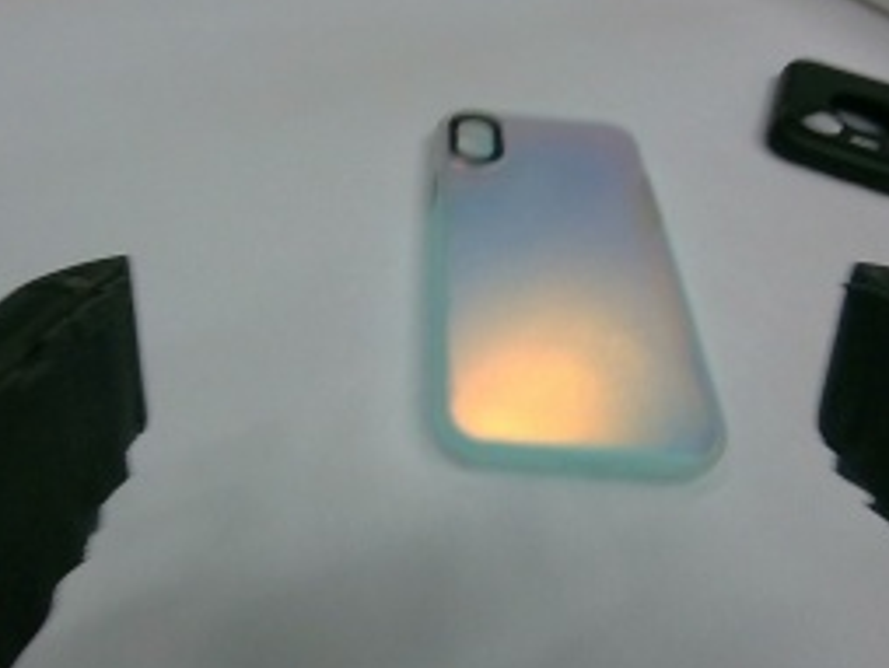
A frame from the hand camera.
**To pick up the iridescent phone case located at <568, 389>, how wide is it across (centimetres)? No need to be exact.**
8 cm

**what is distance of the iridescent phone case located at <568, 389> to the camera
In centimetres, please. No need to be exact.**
21 cm

